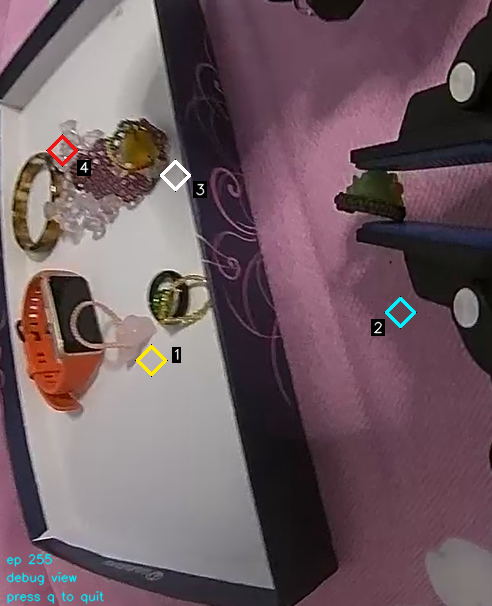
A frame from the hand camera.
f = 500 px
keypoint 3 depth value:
20.2 centimetres
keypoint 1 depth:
21.2 centimetres
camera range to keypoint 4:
24.9 centimetres
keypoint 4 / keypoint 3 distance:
9.0 centimetres
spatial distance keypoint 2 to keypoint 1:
11.3 centimetres
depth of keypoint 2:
14.1 centimetres
